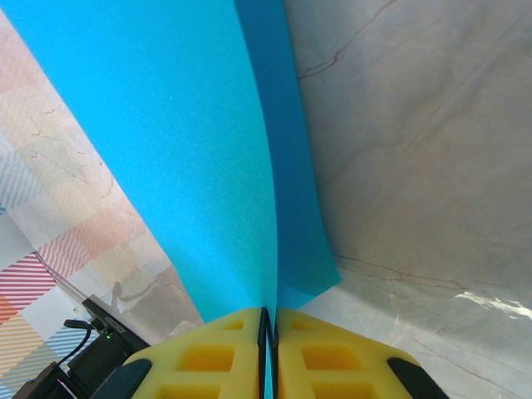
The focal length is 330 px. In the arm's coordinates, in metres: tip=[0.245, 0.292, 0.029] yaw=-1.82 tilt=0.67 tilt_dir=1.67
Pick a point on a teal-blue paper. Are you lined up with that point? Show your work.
Teal-blue paper: pixel (202, 143)
Going straight down, the gripper lands at: (304, 277)
Offset right in the picture ≈ -0.030 m
Offset up in the picture ≈ 0.043 m
Picture right, in the arm's axes = (cos(yaw), sin(yaw)) = (cos(-1.82), sin(-1.82)) = (-0.247, -0.969)
Picture up, in the arm's axes = (-sin(yaw), cos(yaw)) = (0.969, -0.247)
Move = offset right · picture right + offset up · picture up = -0.030 · (-0.247, -0.969) + 0.043 · (0.969, -0.247) = (0.049, 0.018) m
Goal = tip + move = (0.245, 0.292) + (0.049, 0.018) = (0.294, 0.310) m
Length of the move = √(0.049² + 0.018²) = 0.052 m
Lined up (within 0.02 m)? 0.052 ≥ 0.02, so no
